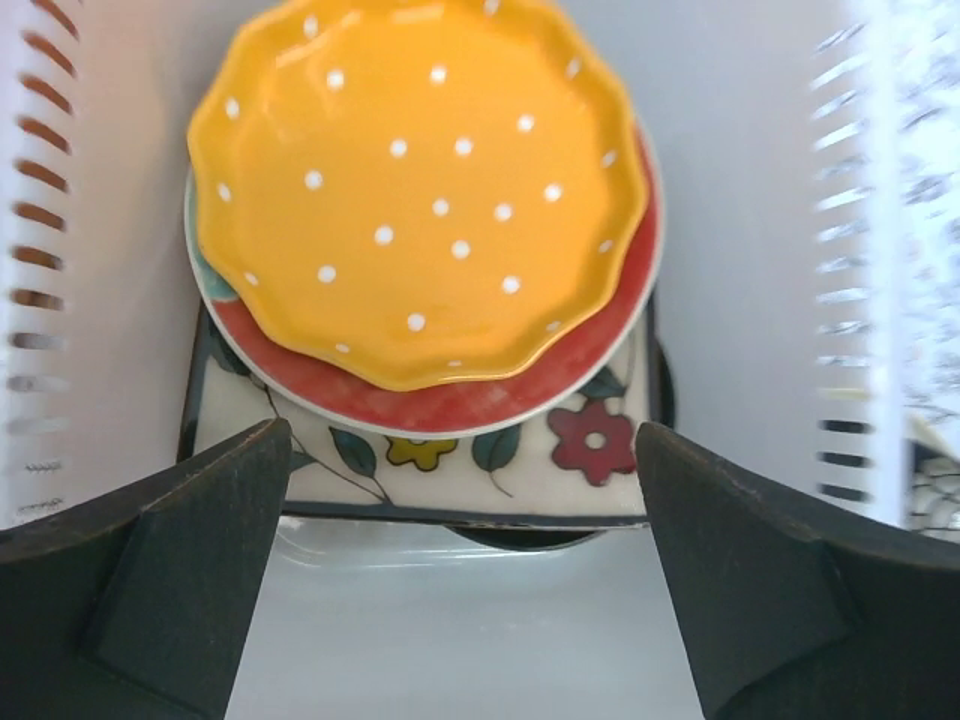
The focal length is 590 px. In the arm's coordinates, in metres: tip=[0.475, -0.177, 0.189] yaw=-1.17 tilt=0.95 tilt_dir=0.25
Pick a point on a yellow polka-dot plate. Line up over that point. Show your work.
Yellow polka-dot plate: at (422, 183)
Spot straight below the gripper: (418, 422)
Error right in the picture ~ 0.002 m
Error up in the picture ~ 0.105 m
Picture right, in the arm's axes = (cos(yaw), sin(yaw)) = (cos(-1.17), sin(-1.17)) = (0.390, -0.921)
Picture up, in the arm's axes = (-sin(yaw), cos(yaw)) = (0.921, 0.390)
Move = error right * picture right + error up * picture up = 0.002 * (0.390, -0.921) + 0.105 * (0.921, 0.390) = (0.097, 0.039) m
Target = tip + move = (0.475, -0.177) + (0.097, 0.039) = (0.572, -0.138) m
Length of the move = sqrt(0.097**2 + 0.039**2) = 0.105 m
Lined up before the move (within 0.02 m)? 0.105 >= 0.02, so no
